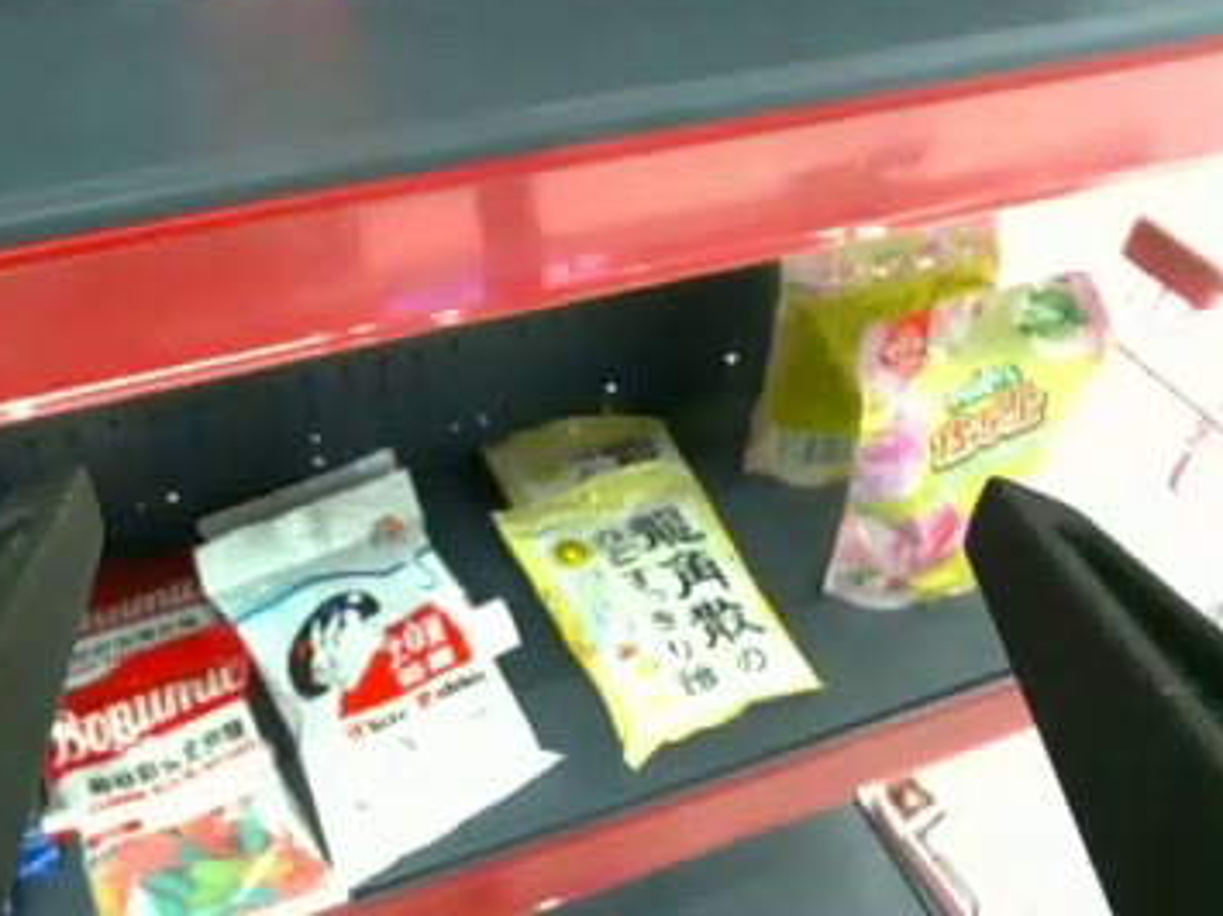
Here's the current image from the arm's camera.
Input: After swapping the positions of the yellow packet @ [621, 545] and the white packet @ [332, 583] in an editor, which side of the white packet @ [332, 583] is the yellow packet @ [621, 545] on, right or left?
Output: Left.
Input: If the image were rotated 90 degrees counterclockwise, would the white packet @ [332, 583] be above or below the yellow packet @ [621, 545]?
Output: Below.
